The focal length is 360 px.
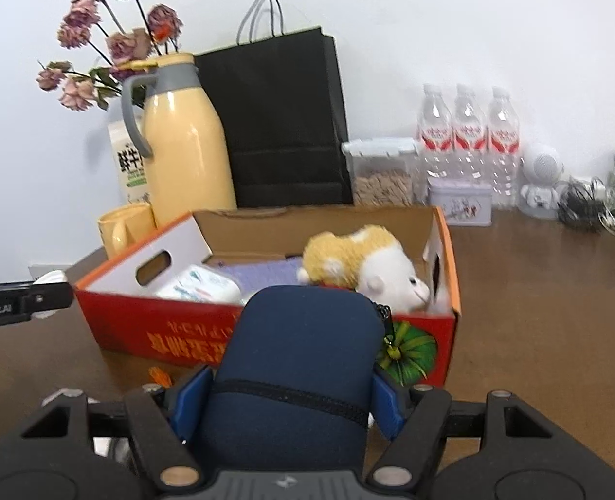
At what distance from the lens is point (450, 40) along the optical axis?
54.6 centimetres

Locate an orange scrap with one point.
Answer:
(158, 377)

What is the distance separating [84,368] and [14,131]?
111.7 centimetres

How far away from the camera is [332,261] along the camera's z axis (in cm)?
35.9

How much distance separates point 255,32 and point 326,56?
213 millimetres

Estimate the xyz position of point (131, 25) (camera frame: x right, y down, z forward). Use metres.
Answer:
(-0.406, -0.552, 0.670)

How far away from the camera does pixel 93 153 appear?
83.7cm

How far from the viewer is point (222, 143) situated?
0.55 metres

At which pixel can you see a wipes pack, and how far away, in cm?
(200, 287), 31.4 cm

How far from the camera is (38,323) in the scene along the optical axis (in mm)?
380

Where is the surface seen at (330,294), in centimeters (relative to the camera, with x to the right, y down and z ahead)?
(0.8, 1.7, 13.4)

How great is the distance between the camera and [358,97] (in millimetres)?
639

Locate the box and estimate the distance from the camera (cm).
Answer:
(190, 333), 26.3 cm

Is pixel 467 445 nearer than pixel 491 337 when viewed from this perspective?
Yes

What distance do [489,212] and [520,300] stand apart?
0.24 metres

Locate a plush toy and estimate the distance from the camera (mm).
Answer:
(360,260), 351 mm

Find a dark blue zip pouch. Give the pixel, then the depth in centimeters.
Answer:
(297, 372), 11.1 centimeters

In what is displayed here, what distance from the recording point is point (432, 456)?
0.06 metres

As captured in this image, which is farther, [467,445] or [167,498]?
[467,445]

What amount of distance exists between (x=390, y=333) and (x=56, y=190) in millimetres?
1125

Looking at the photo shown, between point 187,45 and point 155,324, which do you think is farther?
point 187,45

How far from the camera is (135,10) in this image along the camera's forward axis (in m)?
0.65
